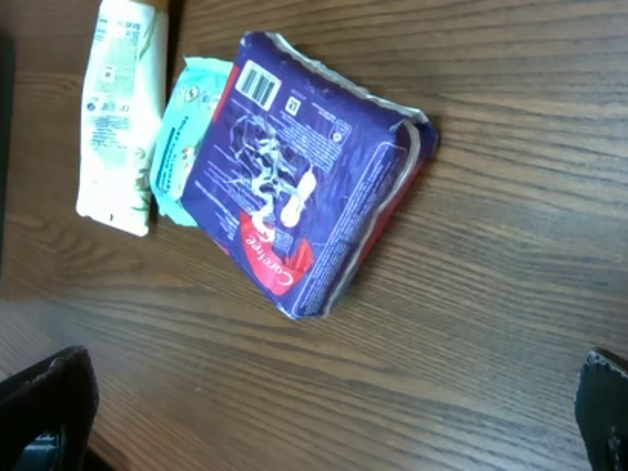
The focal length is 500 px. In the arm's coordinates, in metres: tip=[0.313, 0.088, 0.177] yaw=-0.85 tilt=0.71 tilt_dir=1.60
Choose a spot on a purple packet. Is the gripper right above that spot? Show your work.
Purple packet: at (315, 151)
Where the gripper would land: (538, 263)
Error right in the picture ~ -0.099 m
Error up in the picture ~ 0.057 m
Picture right, in the arm's axes = (cos(yaw), sin(yaw)) = (cos(-0.85), sin(-0.85)) = (0.660, -0.751)
Picture up, in the arm's axes = (-sin(yaw), cos(yaw)) = (0.751, 0.660)
Move = error right * picture right + error up * picture up = -0.099 * (0.660, -0.751) + 0.057 * (0.751, 0.660) = (-0.023, 0.112) m
Goal = tip + move = (0.313, 0.088) + (-0.023, 0.112) = (0.290, 0.200) m
Length of the move = sqrt((-0.023)**2 + 0.112**2) = 0.114 m
Lined up (within 0.02 m)? 0.114 >= 0.02, so no
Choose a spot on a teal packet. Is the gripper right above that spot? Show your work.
Teal packet: at (203, 79)
Where the gripper would land: (538, 263)
Error right in the picture ~ -0.231 m
Error up in the picture ~ 0.119 m
Picture right, in the arm's axes = (cos(yaw), sin(yaw)) = (cos(-0.85), sin(-0.85)) = (0.660, -0.751)
Picture up, in the arm's axes = (-sin(yaw), cos(yaw)) = (0.751, 0.660)
Move = error right * picture right + error up * picture up = -0.231 * (0.660, -0.751) + 0.119 * (0.751, 0.660) = (-0.063, 0.252) m
Goal = tip + move = (0.313, 0.088) + (-0.063, 0.252) = (0.250, 0.340) m
Length of the move = sqrt((-0.063)**2 + 0.252**2) = 0.260 m
Lined up (within 0.02 m)? 0.260 >= 0.02, so no
